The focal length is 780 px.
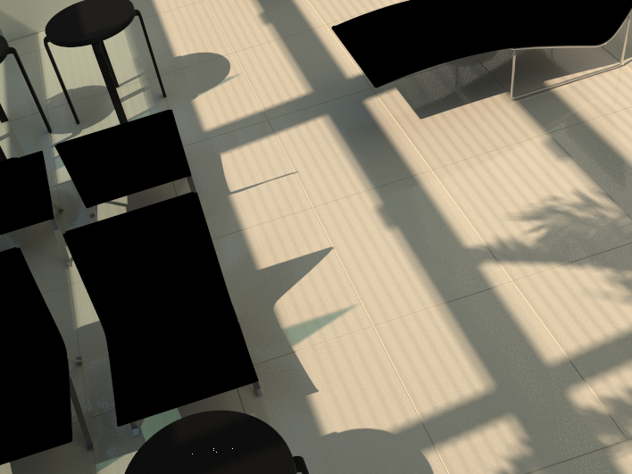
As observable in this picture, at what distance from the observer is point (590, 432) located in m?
3.64

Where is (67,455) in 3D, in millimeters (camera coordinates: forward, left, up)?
(3903, 1303, -1140)

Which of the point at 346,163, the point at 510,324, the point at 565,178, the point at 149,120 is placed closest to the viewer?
the point at 510,324

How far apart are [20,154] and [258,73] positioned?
2003 mm

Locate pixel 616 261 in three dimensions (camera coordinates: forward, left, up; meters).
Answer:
(4.44, -1.65, -0.15)

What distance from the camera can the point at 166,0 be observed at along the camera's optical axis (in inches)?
307

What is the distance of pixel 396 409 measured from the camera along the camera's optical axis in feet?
12.7

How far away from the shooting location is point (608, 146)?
520 centimetres

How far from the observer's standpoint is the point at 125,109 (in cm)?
641

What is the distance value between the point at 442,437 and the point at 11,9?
6.01 metres

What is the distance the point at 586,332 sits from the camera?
4093mm

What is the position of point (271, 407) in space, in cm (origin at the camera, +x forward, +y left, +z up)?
(398, 23, -89)

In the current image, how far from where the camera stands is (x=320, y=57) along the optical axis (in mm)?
6557

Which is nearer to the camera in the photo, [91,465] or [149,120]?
[91,465]

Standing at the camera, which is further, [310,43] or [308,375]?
[310,43]

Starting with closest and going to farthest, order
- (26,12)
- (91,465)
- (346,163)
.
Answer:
(91,465) < (346,163) < (26,12)

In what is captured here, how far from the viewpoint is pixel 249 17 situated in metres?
7.27

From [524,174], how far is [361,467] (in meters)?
2.35

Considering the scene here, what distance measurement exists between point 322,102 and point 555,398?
309cm

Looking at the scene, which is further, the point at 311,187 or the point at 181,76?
the point at 181,76

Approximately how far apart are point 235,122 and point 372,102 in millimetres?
1037

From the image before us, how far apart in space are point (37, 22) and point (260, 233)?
13.3 ft

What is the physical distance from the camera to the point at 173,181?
5583 millimetres
